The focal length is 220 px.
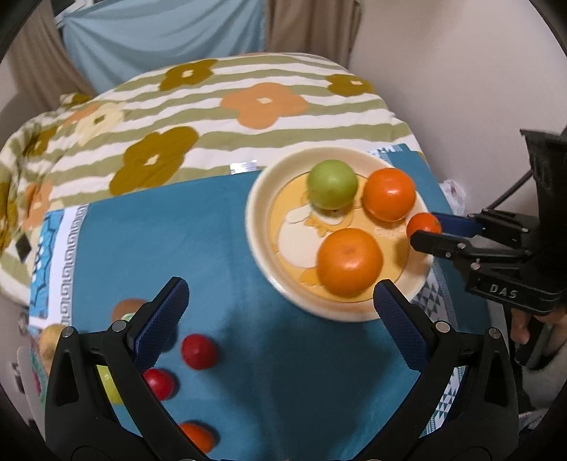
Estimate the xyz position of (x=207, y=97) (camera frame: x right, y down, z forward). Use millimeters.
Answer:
(-263, -422, 660)

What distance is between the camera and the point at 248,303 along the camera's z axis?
187mm

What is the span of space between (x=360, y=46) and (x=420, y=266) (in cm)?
127.8

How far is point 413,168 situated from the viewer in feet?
0.924

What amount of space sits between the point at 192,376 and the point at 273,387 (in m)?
0.074

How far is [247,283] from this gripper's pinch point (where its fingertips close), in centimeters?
7.8

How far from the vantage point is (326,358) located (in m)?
0.163

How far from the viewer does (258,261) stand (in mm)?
173

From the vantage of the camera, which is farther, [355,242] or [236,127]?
[236,127]

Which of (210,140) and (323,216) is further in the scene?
(210,140)

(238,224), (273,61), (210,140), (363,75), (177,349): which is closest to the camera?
(177,349)

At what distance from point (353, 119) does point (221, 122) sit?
1.347 ft

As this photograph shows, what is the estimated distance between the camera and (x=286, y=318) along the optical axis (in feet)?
0.597

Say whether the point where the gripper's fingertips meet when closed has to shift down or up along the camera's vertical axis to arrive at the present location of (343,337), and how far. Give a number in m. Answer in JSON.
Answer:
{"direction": "down", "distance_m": 0.076}

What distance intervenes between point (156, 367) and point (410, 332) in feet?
0.689

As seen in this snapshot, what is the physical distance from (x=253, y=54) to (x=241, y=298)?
1.119m

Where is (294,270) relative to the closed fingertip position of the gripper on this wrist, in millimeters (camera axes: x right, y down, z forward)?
(11, 15, 69)

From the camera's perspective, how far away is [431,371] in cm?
4.1

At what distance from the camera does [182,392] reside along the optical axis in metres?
0.135

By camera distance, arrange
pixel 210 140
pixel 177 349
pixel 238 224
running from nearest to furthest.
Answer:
1. pixel 177 349
2. pixel 238 224
3. pixel 210 140

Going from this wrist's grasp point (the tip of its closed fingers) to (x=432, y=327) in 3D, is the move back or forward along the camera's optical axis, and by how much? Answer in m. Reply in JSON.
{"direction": "back", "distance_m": 0.069}

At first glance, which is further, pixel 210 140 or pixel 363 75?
pixel 363 75

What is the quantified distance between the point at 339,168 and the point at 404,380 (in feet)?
0.753

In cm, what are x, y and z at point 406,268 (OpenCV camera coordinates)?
(13.1, 5.4, 19.9)

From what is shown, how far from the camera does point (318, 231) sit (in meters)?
0.222

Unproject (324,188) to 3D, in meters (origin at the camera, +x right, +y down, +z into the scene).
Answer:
(0.040, -0.027, 0.203)

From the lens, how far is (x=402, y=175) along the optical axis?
0.668 ft
